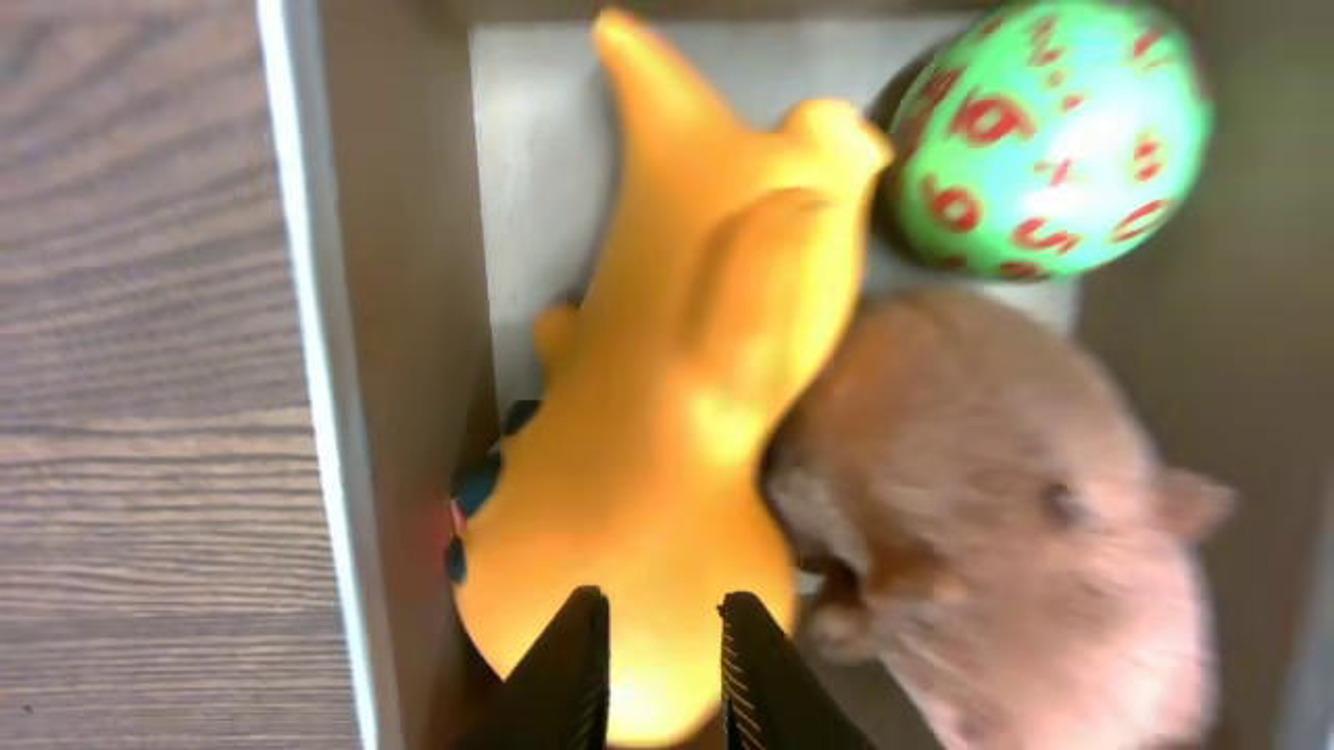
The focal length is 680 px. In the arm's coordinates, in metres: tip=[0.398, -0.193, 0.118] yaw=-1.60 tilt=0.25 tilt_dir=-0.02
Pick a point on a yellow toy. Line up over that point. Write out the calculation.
Yellow toy: at (622, 511)
Going straight down, the gripper lands at: (665, 504)
Offset right in the picture ≈ -0.009 m
Offset up in the picture ≈ -0.002 m
Picture right, in the arm's axes = (cos(yaw), sin(yaw)) = (cos(-1.60), sin(-1.60)) = (-0.029, -1.000)
Picture up, in the arm's axes = (-sin(yaw), cos(yaw)) = (1.000, -0.029)
Move = offset right * picture right + offset up * picture up = -0.009 * (-0.029, -1.000) + (-0.002) * (1.000, -0.029) = (-0.002, 0.009) m
Target = tip + move = (0.398, -0.193) + (-0.002, 0.009) = (0.396, -0.184) m
Length of the move = sqrt((-0.002)^2 + 0.009^2) = 0.009 m
Lined up before the move (within 0.02 m)? 0.009 < 0.02, so yes
